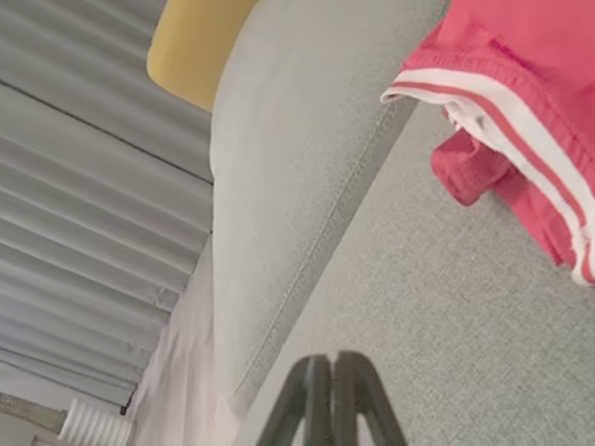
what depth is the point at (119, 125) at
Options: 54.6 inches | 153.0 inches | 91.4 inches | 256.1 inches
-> 153.0 inches
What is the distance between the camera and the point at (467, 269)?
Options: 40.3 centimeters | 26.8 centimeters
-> 26.8 centimeters
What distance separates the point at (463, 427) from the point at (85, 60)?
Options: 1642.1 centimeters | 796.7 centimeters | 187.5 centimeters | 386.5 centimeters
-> 386.5 centimeters
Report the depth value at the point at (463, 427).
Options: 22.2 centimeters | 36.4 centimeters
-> 22.2 centimeters
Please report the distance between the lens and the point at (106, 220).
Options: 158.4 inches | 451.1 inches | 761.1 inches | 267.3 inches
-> 158.4 inches
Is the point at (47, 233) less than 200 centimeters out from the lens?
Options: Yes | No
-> No
